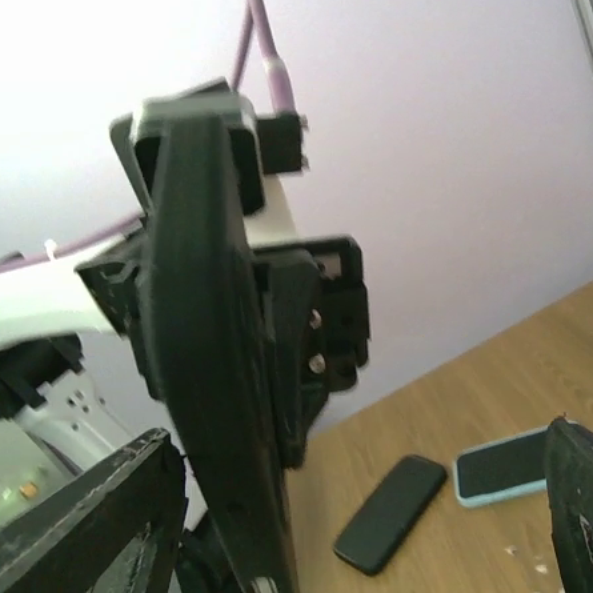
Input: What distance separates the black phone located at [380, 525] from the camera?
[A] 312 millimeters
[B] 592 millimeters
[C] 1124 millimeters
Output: [B] 592 millimeters
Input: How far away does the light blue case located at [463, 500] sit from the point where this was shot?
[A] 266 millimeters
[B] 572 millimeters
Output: [B] 572 millimeters
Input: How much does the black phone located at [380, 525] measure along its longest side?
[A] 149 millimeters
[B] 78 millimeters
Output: [A] 149 millimeters
